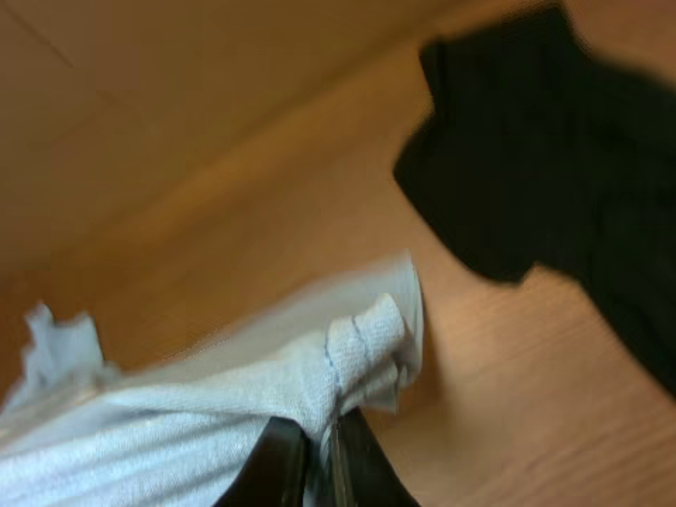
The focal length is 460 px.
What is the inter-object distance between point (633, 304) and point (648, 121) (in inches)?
8.18

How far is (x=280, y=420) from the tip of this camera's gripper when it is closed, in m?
0.018

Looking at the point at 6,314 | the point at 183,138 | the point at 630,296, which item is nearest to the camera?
the point at 630,296

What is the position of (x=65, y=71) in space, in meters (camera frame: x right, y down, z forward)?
(-0.295, -0.198, 0.476)

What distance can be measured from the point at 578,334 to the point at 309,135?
1.390ft

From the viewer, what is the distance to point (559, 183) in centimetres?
51.3

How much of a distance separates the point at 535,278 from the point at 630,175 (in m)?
0.146

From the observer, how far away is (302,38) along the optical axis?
58.3 centimetres

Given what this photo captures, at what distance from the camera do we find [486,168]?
0.549m

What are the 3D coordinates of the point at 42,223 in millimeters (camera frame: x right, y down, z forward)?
(-437, -45, 652)

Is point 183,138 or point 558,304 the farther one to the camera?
point 183,138

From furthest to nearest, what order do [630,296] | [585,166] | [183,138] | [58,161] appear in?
[183,138] > [58,161] > [585,166] > [630,296]

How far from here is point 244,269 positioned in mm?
611

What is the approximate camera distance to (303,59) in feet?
2.011

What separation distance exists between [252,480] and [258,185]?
61.8 centimetres

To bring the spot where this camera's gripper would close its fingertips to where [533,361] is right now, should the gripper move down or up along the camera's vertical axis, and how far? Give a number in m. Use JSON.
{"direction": "down", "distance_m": 0.074}

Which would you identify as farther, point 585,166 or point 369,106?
point 369,106

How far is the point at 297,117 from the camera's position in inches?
26.67

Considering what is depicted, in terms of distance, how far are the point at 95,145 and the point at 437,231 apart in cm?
44.9

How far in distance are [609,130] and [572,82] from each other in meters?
0.080

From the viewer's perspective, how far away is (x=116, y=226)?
0.715 metres

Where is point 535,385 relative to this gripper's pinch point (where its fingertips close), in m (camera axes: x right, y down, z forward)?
(0.199, 0.095, 0.364)

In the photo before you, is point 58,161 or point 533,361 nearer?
point 533,361

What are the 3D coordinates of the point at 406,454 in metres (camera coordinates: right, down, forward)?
(0.069, 0.205, 0.471)

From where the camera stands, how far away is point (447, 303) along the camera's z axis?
0.514 metres

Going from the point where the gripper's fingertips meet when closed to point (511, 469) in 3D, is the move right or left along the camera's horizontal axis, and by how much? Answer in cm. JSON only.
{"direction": "right", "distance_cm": 16.9}

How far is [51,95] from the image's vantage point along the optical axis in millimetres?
492
